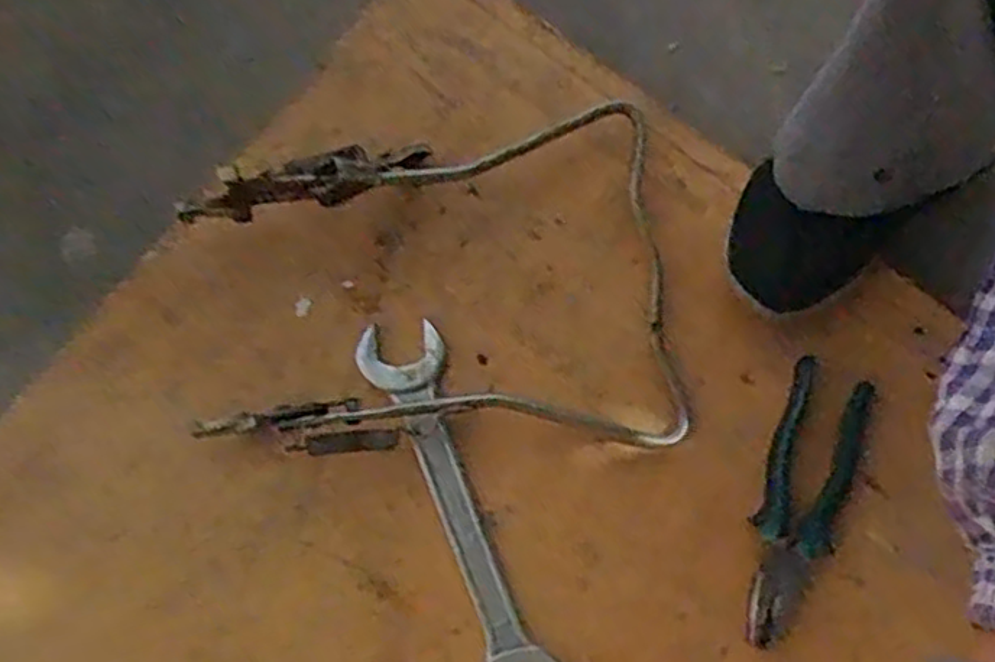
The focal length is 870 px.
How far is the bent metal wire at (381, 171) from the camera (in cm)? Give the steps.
Edge pixels: (178, 220), (649, 220)
Real size parallel to the image plane ≈ 32.2 cm
Size in pixels = 649 - 178 = 471 px
Distance = focal length * real size / size in pixels = 870 * 32.2 / 471 = 59.5 cm
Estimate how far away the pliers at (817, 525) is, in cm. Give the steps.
Edge pixels: (856, 383), (776, 641)
Real size parallel to the image plane ≈ 18.5 cm
Size in pixels = sqrt((856 - 776)^2 + (641 - 383)^2) = 270 px
Distance = focal length * real size / size in pixels = 870 * 18.5 / 270 = 59.6 cm
